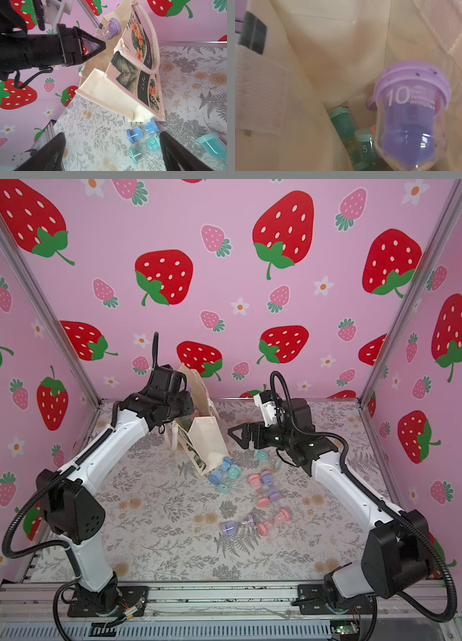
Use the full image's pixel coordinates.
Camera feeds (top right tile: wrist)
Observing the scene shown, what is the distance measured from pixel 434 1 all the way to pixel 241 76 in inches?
4.99

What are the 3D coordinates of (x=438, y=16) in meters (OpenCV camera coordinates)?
(0.067, -0.049, 0.145)

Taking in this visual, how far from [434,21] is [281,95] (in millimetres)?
117

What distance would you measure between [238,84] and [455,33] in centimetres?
13.3

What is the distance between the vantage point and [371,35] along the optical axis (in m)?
0.195

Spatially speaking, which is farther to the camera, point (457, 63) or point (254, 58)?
point (457, 63)

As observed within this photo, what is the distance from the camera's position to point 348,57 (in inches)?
7.96

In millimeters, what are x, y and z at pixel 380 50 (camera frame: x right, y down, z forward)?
(36, -36, 227)

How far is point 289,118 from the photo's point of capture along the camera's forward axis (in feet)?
0.470

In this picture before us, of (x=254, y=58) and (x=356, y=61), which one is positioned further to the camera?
(x=356, y=61)

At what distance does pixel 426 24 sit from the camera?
16.0 cm

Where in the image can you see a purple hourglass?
(410, 146)

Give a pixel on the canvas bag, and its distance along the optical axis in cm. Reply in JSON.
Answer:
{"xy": [321, 21], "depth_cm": 15.8}

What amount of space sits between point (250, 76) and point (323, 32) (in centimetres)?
6.4

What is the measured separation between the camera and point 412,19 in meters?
0.174

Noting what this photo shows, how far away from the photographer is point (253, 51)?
12.4 centimetres

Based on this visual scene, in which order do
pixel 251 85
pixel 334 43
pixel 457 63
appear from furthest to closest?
pixel 334 43 → pixel 457 63 → pixel 251 85

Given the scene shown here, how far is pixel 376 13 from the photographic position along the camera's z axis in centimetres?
17.8

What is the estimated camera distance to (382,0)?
6.87 inches
